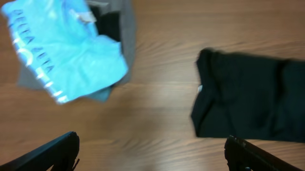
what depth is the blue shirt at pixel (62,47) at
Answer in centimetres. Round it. Roughly 33cm from the viewpoint.
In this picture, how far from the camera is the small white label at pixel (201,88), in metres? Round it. Maybe 0.45m.
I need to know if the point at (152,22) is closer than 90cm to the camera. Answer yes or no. yes
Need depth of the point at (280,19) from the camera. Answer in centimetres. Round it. That's 46cm.
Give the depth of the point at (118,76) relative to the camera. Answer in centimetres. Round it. Around 34cm.
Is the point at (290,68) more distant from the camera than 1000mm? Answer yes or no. no
